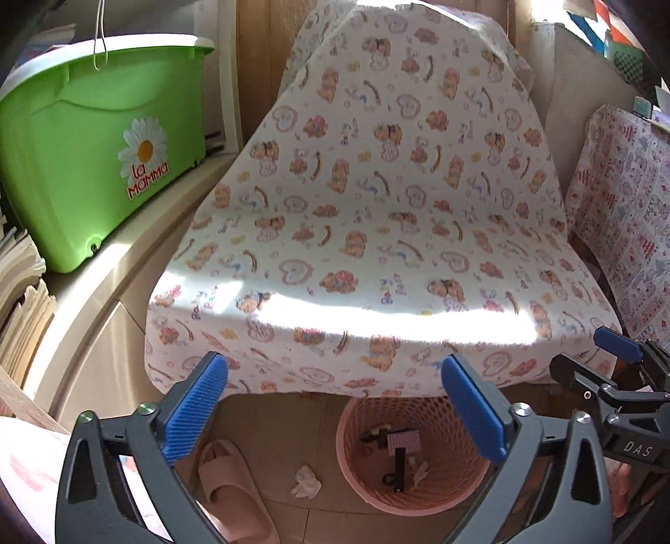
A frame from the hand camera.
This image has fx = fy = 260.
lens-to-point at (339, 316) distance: 20.3 cm
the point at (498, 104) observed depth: 24.8 cm
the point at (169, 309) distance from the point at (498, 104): 48.3 cm
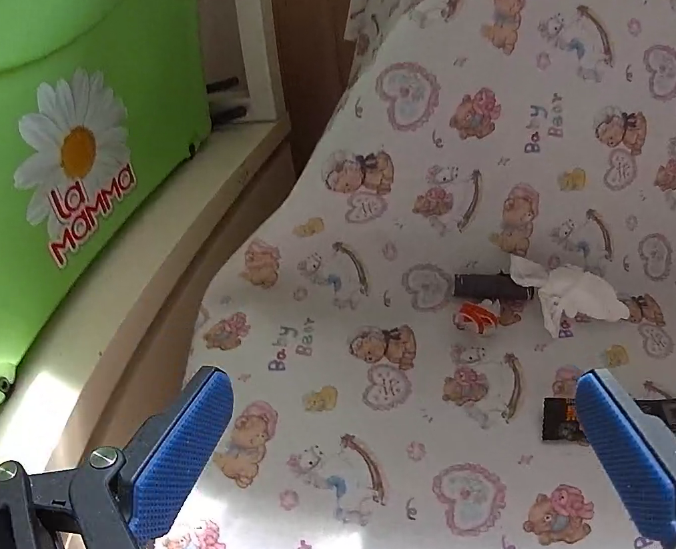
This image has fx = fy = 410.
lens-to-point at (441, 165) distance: 22.0 cm
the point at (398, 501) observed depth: 16.4 cm
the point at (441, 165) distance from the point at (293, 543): 20.9 cm
